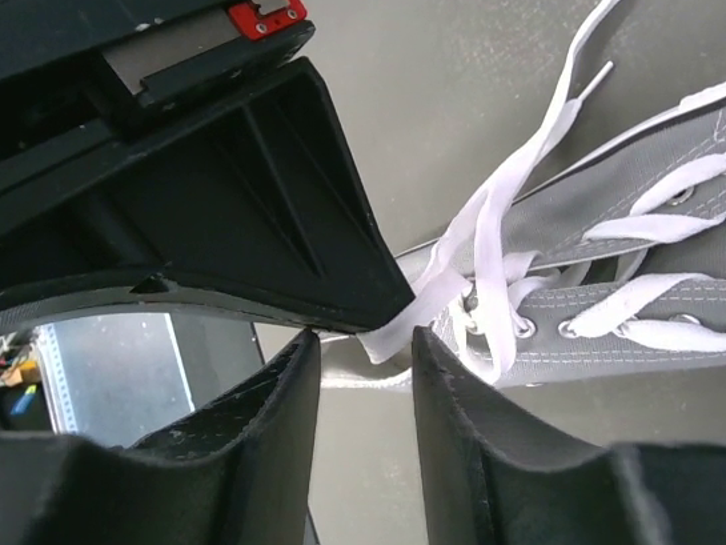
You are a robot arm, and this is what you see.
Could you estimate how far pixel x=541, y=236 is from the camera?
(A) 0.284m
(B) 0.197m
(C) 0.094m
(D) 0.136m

(B) 0.197m

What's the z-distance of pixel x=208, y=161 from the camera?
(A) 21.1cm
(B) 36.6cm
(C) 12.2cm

(C) 12.2cm

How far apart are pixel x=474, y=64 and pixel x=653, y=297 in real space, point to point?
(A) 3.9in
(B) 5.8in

(B) 5.8in

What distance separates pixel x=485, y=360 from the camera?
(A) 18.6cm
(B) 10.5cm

(A) 18.6cm

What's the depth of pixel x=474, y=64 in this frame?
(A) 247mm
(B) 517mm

(A) 247mm

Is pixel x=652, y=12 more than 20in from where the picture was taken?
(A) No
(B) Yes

(A) No

